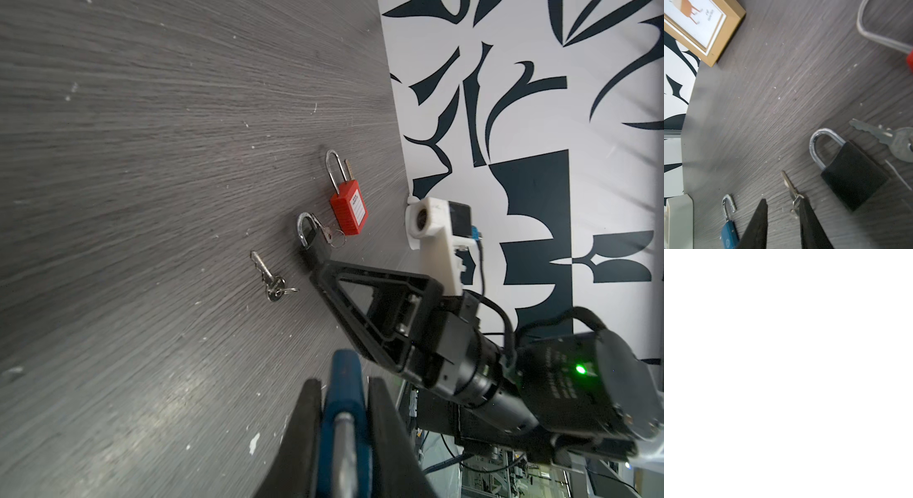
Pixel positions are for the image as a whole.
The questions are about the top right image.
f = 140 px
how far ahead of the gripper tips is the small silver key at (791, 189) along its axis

1.2 inches

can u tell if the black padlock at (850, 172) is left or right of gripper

right

